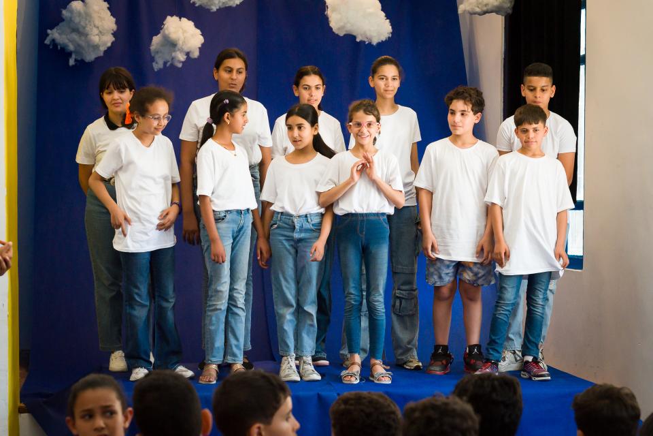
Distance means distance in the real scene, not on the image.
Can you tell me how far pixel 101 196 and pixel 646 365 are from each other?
2.55 m

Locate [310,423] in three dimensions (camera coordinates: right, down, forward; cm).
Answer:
(-6, 82, 575)

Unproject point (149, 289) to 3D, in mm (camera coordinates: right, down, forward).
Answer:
(-807, 325, 6570)

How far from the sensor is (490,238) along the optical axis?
6.55 m

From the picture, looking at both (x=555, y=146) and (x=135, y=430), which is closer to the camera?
(x=135, y=430)

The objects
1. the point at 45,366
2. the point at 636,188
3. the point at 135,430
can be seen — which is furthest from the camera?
the point at 45,366

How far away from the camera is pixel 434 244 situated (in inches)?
258

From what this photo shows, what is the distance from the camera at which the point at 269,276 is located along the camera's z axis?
8633 millimetres

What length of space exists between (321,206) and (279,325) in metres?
0.56

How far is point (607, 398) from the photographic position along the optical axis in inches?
134

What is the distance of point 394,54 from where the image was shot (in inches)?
356

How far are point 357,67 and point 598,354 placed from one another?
2627 millimetres

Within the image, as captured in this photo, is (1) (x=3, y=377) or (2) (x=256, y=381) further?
(1) (x=3, y=377)

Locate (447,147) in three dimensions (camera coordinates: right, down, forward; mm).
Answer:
(566, -328, 6699)

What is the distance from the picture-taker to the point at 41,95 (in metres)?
8.15

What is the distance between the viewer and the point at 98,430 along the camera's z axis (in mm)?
3689

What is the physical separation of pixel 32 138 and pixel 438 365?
283cm

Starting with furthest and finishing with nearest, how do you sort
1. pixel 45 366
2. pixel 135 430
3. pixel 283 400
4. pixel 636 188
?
pixel 45 366
pixel 636 188
pixel 135 430
pixel 283 400

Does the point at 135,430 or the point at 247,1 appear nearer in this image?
the point at 135,430

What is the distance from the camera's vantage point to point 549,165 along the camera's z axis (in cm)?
647

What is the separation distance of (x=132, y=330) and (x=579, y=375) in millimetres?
2513

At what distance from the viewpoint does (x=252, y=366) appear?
6770 millimetres

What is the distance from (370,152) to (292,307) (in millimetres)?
765
